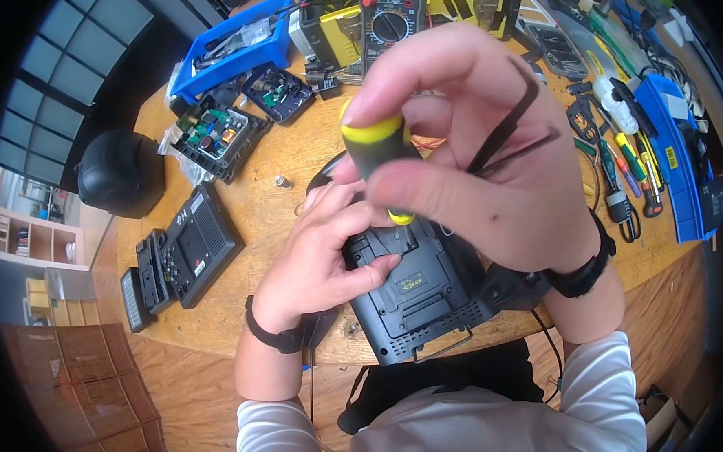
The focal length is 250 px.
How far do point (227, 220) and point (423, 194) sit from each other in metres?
0.37

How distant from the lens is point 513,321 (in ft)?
0.88

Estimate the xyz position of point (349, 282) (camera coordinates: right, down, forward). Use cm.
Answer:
(-1.0, 4.6, 20.0)

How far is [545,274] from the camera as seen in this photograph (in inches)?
5.22

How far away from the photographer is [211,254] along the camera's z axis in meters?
0.34

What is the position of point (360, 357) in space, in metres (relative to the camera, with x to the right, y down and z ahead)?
(-0.003, 0.178, 0.309)

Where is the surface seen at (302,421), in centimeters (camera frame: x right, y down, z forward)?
(-8.2, 26.1, 25.4)

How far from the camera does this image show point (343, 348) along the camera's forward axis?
0.32 metres

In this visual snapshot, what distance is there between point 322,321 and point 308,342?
0.04 metres

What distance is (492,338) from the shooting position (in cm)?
27.1

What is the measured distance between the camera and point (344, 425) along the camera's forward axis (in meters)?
0.40

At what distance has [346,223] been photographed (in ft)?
0.65

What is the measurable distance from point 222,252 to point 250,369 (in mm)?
179

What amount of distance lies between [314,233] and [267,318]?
10.3 cm

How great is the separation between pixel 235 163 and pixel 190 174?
0.416ft

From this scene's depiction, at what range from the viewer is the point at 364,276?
0.20m

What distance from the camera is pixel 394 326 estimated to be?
0.21 metres
